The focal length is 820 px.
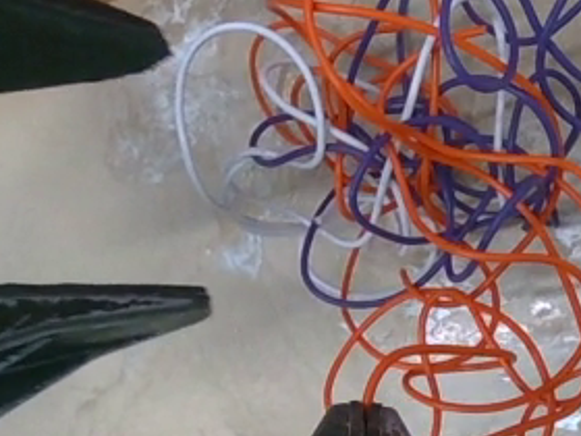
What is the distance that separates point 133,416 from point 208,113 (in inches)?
5.04

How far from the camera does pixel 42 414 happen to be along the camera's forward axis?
0.359 meters

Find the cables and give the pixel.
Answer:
(453, 192)

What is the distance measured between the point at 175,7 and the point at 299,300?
9.9cm

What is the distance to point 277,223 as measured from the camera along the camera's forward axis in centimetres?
26.2

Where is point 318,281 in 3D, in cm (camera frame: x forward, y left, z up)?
(25.7, -0.9, -2.0)

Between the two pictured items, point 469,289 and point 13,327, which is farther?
point 469,289

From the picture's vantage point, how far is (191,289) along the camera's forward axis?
181 mm

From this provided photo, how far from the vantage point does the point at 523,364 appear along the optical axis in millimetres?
219

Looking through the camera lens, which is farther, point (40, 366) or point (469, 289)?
point (469, 289)

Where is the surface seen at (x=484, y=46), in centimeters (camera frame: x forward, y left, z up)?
(20.5, -4.8, 4.2)

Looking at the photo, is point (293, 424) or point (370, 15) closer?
point (370, 15)

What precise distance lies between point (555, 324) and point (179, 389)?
149 mm

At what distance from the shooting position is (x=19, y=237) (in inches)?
13.42

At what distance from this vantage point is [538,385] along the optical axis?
21.7 centimetres

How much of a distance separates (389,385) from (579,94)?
0.103 metres

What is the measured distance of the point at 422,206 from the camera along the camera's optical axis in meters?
0.210

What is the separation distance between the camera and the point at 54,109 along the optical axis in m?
0.313
